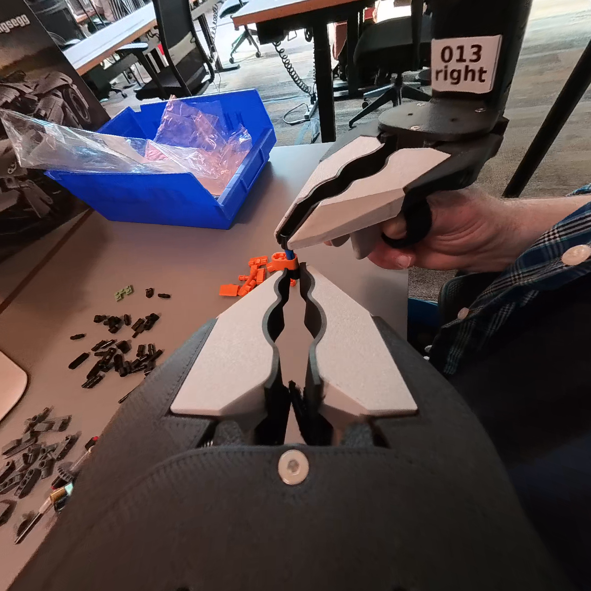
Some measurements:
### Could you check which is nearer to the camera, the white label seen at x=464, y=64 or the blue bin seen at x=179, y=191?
The white label sits closer.

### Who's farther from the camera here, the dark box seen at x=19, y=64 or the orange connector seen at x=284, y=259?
The more distant is the dark box.

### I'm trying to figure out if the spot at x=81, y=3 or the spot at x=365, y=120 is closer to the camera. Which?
The spot at x=365, y=120 is closest.

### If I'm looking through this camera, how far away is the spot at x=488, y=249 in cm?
20.1 centimeters, roughly.

